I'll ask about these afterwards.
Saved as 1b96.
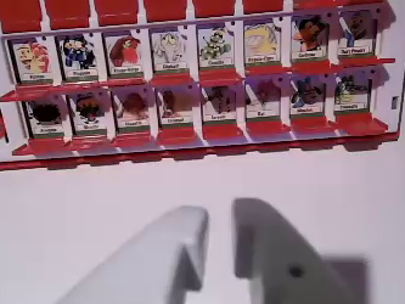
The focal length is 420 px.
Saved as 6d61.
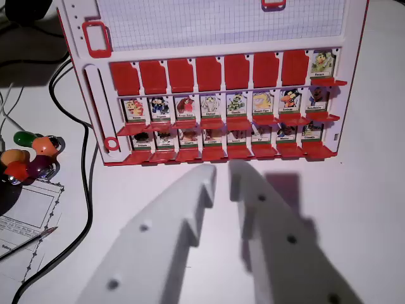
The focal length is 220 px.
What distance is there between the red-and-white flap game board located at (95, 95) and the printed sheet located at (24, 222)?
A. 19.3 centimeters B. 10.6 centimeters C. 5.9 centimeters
A. 19.3 centimeters
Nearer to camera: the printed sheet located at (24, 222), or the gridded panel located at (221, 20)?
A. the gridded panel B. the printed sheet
A. the gridded panel
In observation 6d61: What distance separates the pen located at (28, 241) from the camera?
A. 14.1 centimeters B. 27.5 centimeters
B. 27.5 centimeters
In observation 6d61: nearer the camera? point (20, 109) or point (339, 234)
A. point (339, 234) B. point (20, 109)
A. point (339, 234)
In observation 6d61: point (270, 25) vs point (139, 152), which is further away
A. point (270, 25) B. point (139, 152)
B. point (139, 152)
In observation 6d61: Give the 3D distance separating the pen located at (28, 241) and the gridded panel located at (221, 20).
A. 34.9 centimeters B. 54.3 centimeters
A. 34.9 centimeters
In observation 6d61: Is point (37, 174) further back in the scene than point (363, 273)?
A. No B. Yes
B. Yes
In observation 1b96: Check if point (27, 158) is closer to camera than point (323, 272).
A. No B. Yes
A. No
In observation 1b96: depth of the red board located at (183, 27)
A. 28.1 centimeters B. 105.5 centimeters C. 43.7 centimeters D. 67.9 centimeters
A. 28.1 centimeters
